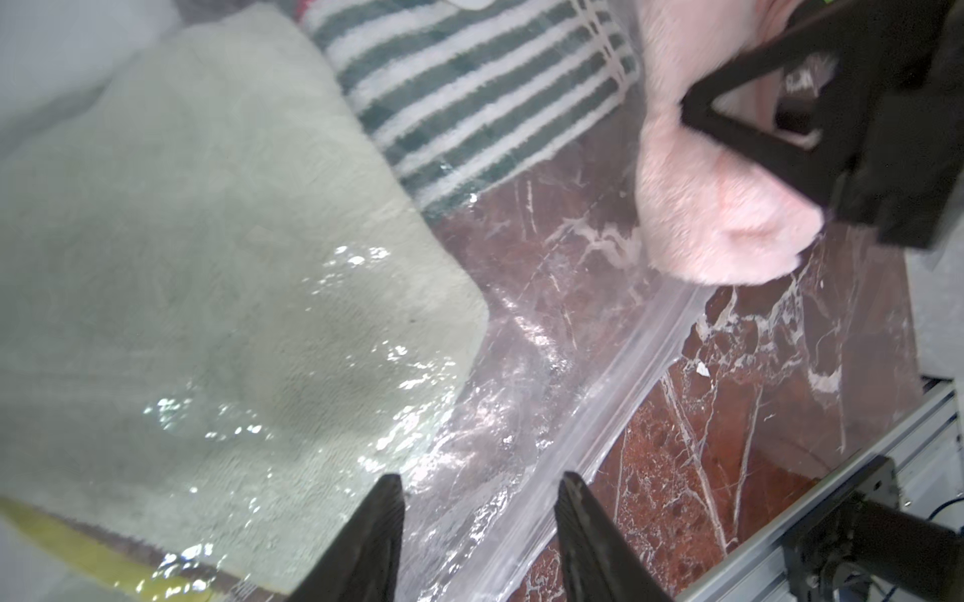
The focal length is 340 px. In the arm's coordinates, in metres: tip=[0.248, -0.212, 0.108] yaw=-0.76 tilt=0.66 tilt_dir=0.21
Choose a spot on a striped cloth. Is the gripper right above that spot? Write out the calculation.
Striped cloth: pixel (470, 91)
Where the gripper would land: (423, 424)
Error right in the image ≈ 0.018 m
Error up in the image ≈ 0.144 m
Image right, in the arm's axes = (cos(yaw), sin(yaw)) = (cos(-0.76), sin(-0.76)) = (0.725, -0.689)
Image up, in the arm's axes = (-sin(yaw), cos(yaw)) = (0.689, 0.725)
Move = error right * image right + error up * image up = 0.018 * (0.725, -0.689) + 0.144 * (0.689, 0.725) = (0.112, 0.092) m
Goal = tip + move = (0.248, -0.212) + (0.112, 0.092) = (0.360, -0.120) m
Length of the move = sqrt(0.112^2 + 0.092^2) = 0.145 m
Lined up (within 0.02 m)? 0.145 >= 0.02, so no
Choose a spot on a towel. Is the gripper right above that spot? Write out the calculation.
Towel: pixel (242, 314)
Where the gripper would land: (423, 424)
Error right in the image ≈ -0.068 m
Error up in the image ≈ 0.047 m
Image right, in the arm's axes = (cos(yaw), sin(yaw)) = (cos(-0.76), sin(-0.76)) = (0.725, -0.689)
Image up, in the arm's axes = (-sin(yaw), cos(yaw)) = (0.689, 0.725)
Move = error right * image right + error up * image up = -0.068 * (0.725, -0.689) + 0.047 * (0.689, 0.725) = (-0.017, 0.081) m
Goal = tip + move = (0.248, -0.212) + (-0.017, 0.081) = (0.231, -0.131) m
Length of the move = sqrt((-0.017)^2 + 0.081^2) = 0.083 m
Lined up (within 0.02 m)? 0.083 >= 0.02, so no
